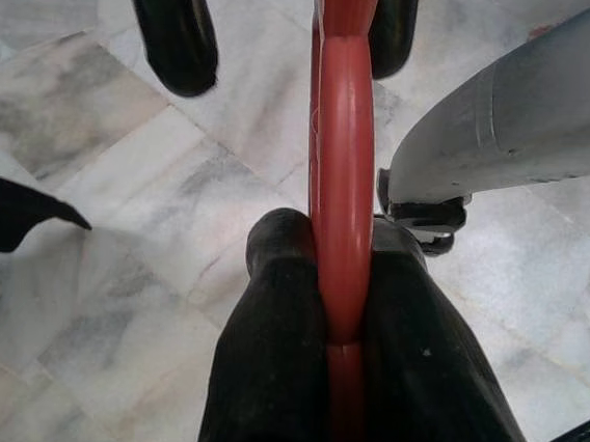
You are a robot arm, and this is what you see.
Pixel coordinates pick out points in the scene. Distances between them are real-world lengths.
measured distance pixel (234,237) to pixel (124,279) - 23.4 centimeters.
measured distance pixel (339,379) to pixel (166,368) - 81.3 centimeters.
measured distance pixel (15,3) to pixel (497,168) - 118.0 centimeters.
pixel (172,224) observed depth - 85.6 centimeters.
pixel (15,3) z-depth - 99.9 centimeters.
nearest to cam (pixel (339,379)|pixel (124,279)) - Pixel (339,379).
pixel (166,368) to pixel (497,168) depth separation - 49.9 centimeters.
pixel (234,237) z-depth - 84.3 centimeters.
